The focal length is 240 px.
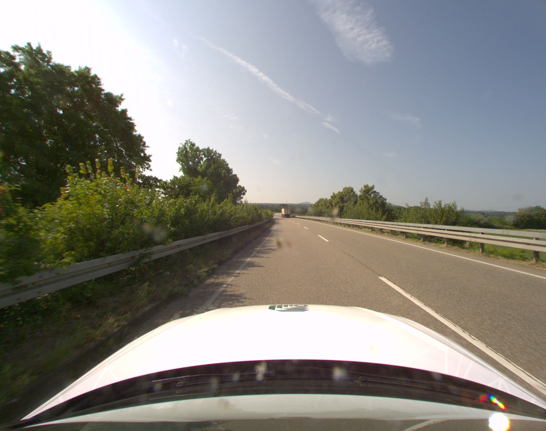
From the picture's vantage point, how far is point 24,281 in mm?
2889

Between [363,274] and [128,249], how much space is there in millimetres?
5117

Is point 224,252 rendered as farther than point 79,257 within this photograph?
Yes

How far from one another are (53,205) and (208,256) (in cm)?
419

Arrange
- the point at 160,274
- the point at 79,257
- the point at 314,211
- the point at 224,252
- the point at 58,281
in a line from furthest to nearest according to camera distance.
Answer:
the point at 314,211 > the point at 224,252 > the point at 160,274 > the point at 79,257 > the point at 58,281

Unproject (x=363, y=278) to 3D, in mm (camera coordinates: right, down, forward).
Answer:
(2102, 1437, 5457)

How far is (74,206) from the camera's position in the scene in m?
4.17

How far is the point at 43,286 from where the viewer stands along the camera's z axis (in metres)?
3.20

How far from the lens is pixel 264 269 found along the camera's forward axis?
676 cm

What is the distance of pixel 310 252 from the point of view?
939 centimetres

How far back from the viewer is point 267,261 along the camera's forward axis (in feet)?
26.6

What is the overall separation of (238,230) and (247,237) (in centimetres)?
103

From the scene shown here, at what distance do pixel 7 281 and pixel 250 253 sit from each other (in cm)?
722

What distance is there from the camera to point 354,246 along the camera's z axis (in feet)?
35.0

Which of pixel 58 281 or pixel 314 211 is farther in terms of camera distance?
pixel 314 211

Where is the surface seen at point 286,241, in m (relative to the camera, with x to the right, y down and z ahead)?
(0.84, 1.46, 13.73)

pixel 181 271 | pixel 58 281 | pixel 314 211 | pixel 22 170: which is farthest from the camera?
pixel 314 211

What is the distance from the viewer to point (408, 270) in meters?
6.06

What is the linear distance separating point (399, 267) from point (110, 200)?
690cm

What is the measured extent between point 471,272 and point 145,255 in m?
7.51

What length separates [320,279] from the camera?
5616 millimetres

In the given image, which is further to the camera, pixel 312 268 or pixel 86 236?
pixel 312 268

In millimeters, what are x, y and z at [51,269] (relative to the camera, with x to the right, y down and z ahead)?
(-2716, 653, 3133)
